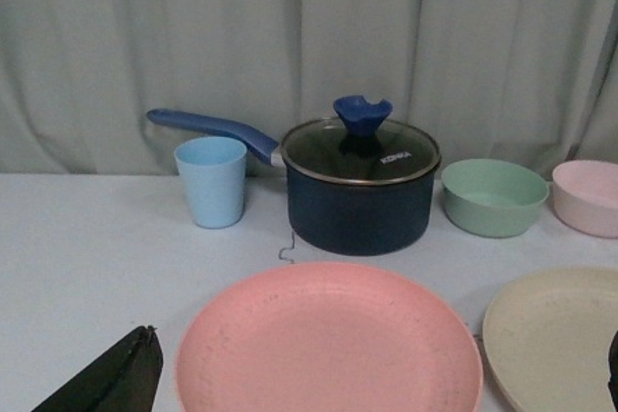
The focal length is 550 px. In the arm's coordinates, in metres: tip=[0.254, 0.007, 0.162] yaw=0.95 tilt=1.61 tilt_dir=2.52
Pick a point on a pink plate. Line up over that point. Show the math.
Pink plate: at (331, 376)
Spot straight below the gripper: below the picture
Error right in the picture ≈ 0.008 m
Error up in the picture ≈ 0.244 m
Picture right, in the arm's axes = (cos(yaw), sin(yaw)) = (cos(0.95), sin(0.95)) = (0.582, 0.813)
Picture up, in the arm's axes = (-sin(yaw), cos(yaw)) = (-0.813, 0.582)
Move = error right × picture right + error up × picture up = 0.008 × (0.582, 0.813) + 0.244 × (-0.813, 0.582) = (-0.194, 0.149) m
Target = tip + move = (0.254, 0.007) + (-0.194, 0.149) = (0.060, 0.156) m
Length of the move = √((-0.194)² + 0.149²) = 0.245 m
Lined up before the move (within 0.02 m)? 0.245 ≥ 0.02, so no
